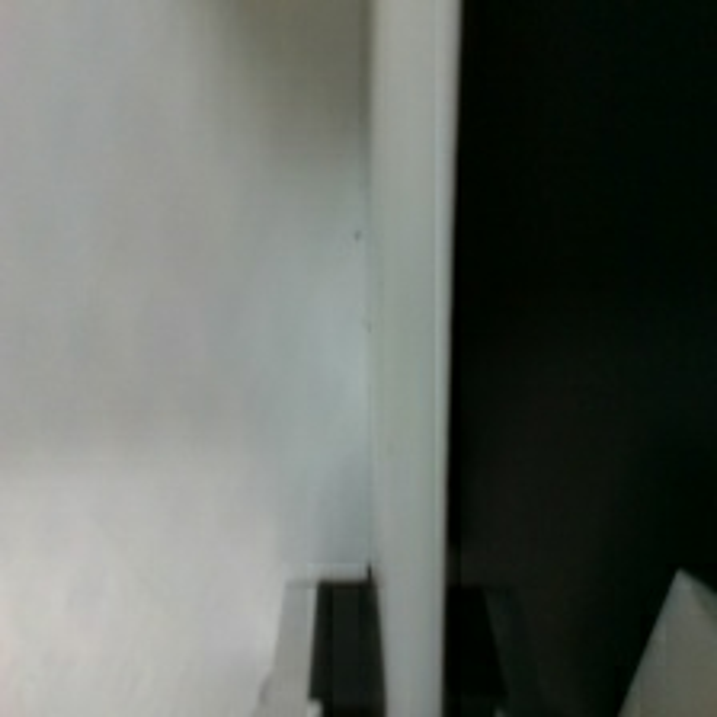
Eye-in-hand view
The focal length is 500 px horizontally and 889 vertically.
Query: Along the viewing direction, how far away is the surface at x=526, y=577? Use a full sentence.
Result: The camera sees the surface at x=526, y=577 at a depth of 98mm.
Query: Is the surface at x=561, y=75 nearer to the camera than the surface at x=635, y=600, or the other way round? Use a full sentence.
Result: Looking at the surface at x=635, y=600 and the surface at x=561, y=75, the camera sits closer to the surface at x=561, y=75.
Query: What is the depth value of the surface at x=689, y=564? Use a full sentence.
Result: Seen from the camera, the surface at x=689, y=564 lies at a depth of 100mm.
Query: How far does the camera sit from the surface at x=491, y=558? Use a full sentence.
Result: The camera sees the surface at x=491, y=558 at a depth of 96mm.
